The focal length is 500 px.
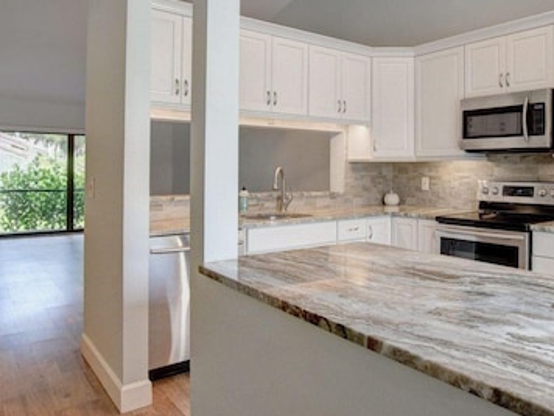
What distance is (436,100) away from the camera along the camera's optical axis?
3.78m

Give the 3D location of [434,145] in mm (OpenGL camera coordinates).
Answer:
(1265, 494, -3822)

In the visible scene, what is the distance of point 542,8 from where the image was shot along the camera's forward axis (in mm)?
3145

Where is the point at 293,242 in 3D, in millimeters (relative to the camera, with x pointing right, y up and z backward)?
(129, -227, -3479)

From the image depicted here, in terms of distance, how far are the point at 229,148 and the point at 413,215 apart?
2.33 meters

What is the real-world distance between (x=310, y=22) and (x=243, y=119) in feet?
5.13

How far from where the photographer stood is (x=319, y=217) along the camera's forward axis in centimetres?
362

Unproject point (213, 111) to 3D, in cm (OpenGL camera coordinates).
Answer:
(-20, 33, -173)

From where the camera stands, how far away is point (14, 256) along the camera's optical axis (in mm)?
7396

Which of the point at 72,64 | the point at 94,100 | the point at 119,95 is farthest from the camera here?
the point at 72,64

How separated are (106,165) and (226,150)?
134cm

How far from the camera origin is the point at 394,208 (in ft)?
13.9

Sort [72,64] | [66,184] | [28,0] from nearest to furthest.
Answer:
[28,0], [72,64], [66,184]

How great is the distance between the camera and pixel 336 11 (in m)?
4.44

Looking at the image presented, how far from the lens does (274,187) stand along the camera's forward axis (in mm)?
4261

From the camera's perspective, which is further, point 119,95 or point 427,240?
point 427,240

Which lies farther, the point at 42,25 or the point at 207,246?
the point at 42,25

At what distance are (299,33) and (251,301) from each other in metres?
2.71

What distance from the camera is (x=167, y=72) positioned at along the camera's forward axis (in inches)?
126

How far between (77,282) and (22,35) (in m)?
3.10

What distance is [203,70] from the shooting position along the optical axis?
5.64 feet

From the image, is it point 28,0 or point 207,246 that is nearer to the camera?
point 207,246

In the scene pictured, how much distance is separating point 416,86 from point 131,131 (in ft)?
7.85
